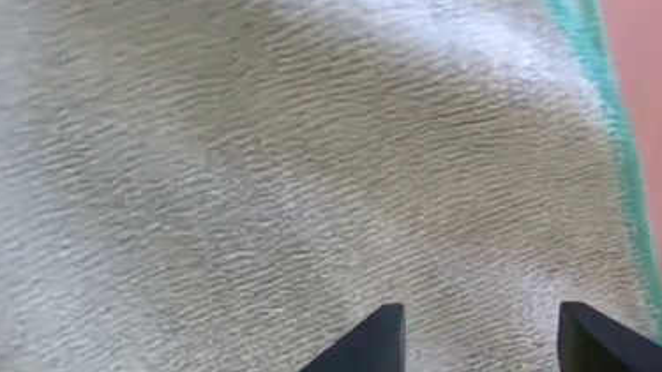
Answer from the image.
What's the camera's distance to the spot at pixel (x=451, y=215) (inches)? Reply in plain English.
About 5.9 inches from the camera.
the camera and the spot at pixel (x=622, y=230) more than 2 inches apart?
Yep
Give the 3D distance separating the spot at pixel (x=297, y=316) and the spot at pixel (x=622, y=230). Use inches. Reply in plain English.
Best guess: 3.8 inches.
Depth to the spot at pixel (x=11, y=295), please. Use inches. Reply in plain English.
It's about 5.7 inches away.
